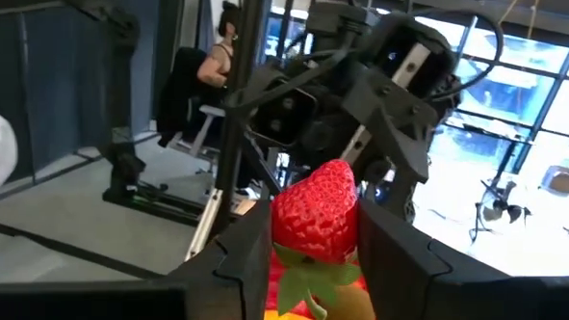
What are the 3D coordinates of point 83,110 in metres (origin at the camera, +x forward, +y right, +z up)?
(2.647, -1.692, 0.416)

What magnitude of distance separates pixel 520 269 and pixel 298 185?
3131mm

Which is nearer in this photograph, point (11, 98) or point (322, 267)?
point (322, 267)

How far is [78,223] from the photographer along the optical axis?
1.955 m

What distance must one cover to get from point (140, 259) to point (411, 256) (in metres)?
1.957

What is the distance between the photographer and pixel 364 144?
0.707ft

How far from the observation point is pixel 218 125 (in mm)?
1914

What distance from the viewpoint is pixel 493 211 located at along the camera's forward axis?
2838 mm

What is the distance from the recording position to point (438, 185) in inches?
151.68

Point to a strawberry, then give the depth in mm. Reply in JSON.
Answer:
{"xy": [316, 212], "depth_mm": 95}

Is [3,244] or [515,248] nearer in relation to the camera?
[3,244]

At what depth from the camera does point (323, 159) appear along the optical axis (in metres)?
0.228

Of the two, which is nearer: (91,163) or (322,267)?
(322,267)

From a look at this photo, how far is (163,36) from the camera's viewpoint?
3.306 metres

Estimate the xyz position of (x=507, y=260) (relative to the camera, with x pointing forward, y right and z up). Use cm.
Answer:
(253.8, 186.0, -83.8)

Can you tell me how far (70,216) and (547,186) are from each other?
4971 millimetres

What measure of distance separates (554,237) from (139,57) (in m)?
4.592

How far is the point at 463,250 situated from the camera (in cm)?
258.0
